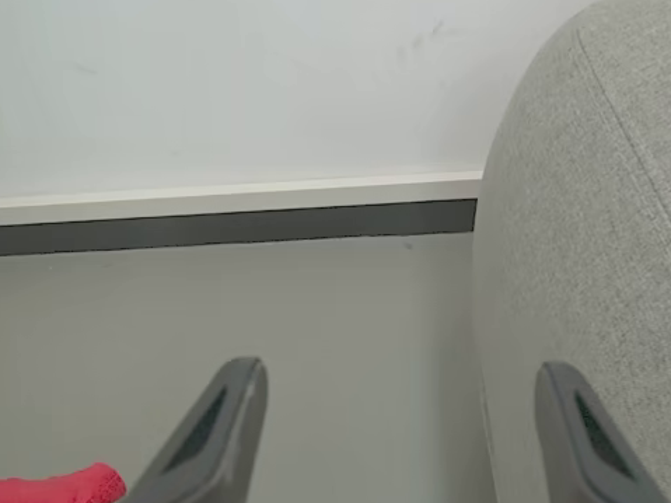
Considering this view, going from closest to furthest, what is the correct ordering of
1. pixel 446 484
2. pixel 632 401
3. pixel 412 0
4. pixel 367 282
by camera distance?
pixel 632 401 < pixel 446 484 < pixel 412 0 < pixel 367 282

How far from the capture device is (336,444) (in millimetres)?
531

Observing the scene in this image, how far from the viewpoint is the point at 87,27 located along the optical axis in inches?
23.74

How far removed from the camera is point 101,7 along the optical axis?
59.2 cm

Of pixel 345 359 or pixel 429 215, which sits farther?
pixel 429 215

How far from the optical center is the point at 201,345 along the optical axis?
2.069 feet

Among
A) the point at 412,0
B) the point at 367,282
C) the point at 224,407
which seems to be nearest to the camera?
the point at 224,407

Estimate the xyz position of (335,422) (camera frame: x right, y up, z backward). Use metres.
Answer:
(-0.001, -0.139, -0.548)

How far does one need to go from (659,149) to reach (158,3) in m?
0.464

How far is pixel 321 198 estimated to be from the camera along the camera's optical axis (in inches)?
26.76

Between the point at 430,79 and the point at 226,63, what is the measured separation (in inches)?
6.85

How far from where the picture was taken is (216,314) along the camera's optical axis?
2.167 ft

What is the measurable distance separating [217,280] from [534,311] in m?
0.475

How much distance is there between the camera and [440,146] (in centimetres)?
65.1

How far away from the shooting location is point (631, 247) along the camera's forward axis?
21.5 cm

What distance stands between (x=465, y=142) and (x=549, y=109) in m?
0.348

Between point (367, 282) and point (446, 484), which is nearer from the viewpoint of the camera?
point (446, 484)

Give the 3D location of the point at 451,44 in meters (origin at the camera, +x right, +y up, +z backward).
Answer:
(0.097, 0.172, -0.588)

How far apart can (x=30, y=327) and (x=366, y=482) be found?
1.211 ft

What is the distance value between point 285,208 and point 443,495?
1.068 ft

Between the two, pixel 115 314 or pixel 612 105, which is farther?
pixel 115 314

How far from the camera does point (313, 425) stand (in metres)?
0.549

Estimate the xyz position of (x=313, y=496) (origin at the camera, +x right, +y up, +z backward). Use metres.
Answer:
(-0.018, -0.183, -0.498)
